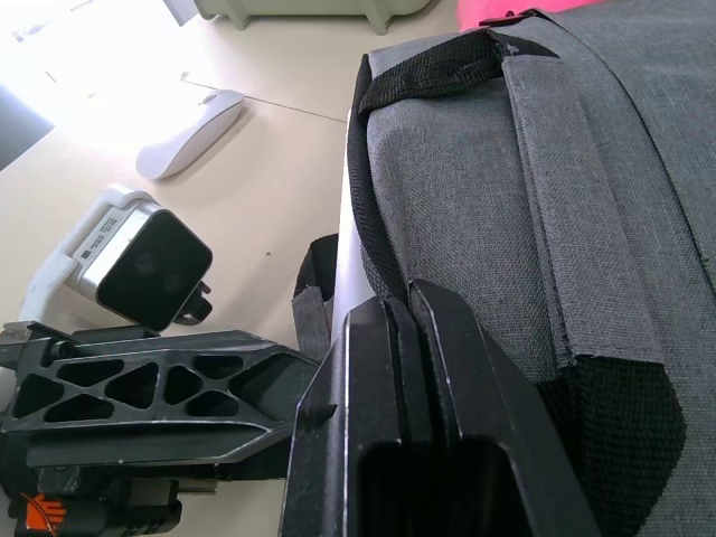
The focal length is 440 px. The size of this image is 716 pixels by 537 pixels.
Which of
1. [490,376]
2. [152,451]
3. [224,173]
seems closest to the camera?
[490,376]

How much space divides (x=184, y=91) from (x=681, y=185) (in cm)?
49.2

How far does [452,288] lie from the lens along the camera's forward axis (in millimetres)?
101

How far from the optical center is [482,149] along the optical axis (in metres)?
0.124

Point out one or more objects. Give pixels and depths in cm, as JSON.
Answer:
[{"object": "black carry handle", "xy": [431, 84], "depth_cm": 14.0}]

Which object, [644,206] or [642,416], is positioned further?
[644,206]

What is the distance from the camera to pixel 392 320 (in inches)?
2.99

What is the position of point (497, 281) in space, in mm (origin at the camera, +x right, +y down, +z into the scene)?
(32, 4, 100)

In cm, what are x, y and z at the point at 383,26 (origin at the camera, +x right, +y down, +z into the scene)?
(2.3, -20.8, 37.7)

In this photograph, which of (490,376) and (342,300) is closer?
(490,376)

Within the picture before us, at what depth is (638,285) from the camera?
0.288ft

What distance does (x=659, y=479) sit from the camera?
0.234 feet

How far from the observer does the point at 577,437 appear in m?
0.073

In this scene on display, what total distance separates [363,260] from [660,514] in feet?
0.248

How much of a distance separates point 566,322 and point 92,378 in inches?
4.35

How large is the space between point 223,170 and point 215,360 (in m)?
0.279

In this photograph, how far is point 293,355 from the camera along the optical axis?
0.106 metres

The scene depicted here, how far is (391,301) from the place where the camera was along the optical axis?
0.086 m
